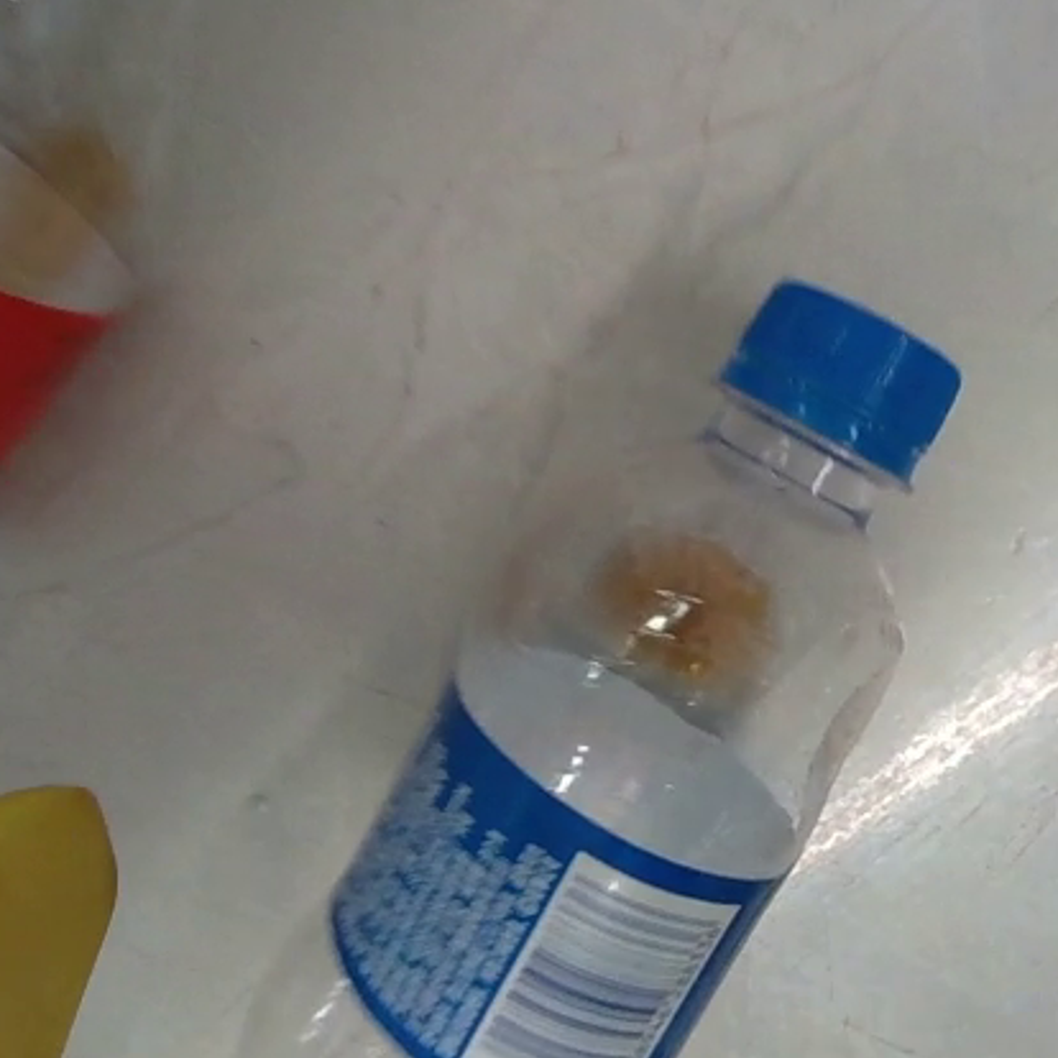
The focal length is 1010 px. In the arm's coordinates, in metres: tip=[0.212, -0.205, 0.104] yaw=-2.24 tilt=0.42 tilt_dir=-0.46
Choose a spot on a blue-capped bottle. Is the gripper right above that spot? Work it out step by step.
Blue-capped bottle: at (645, 742)
Going straight down, the gripper lands at: (638, 723)
Gap right in the picture ~ 0.001 m
Gap up in the picture ~ -0.003 m
Picture right, in the arm's axes = (cos(yaw), sin(yaw)) = (cos(-2.24), sin(-2.24)) = (-0.620, -0.784)
Picture up, in the arm's axes = (-sin(yaw), cos(yaw)) = (0.784, -0.620)
Move = gap right * picture right + gap up * picture up = 0.001 * (-0.620, -0.784) + (-0.003) * (0.784, -0.620) = (-0.003, 0.001) m
Target = tip + move = (0.212, -0.205) + (-0.003, 0.001) = (0.209, -0.204) m
Length of the move = sqrt((-0.003)**2 + 0.001**2) = 0.003 m
Lined up (within 0.02 m)? 0.003 < 0.02, so yes
